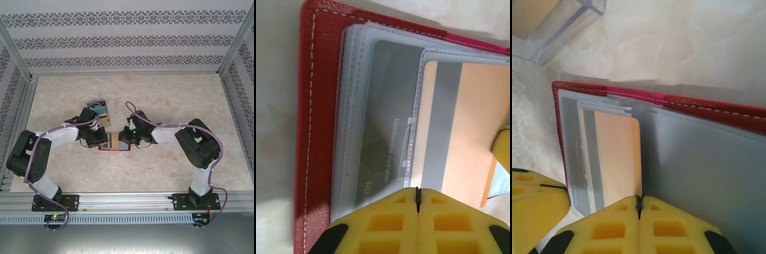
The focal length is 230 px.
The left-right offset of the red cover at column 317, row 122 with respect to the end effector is 1.4 inches left.
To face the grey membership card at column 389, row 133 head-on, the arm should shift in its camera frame up.
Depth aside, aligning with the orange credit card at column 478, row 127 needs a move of 1.2 inches right and 0.6 inches up.
